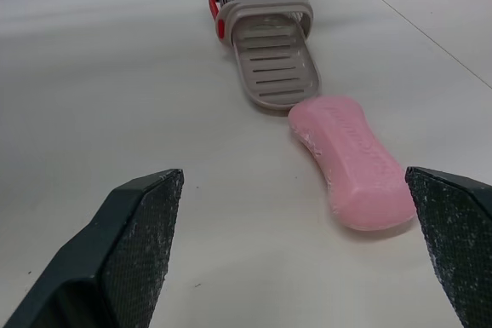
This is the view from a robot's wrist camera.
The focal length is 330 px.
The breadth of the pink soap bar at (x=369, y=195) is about 3.7 cm.
